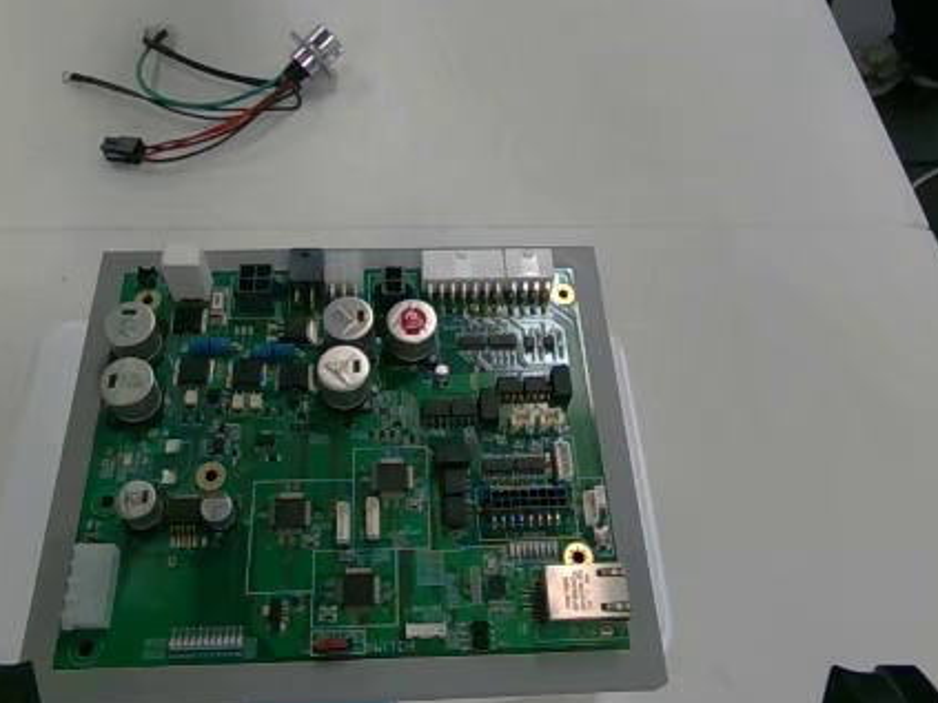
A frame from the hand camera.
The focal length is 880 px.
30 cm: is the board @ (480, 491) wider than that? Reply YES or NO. NO
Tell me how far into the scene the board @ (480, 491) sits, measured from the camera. 28.5 cm or so.
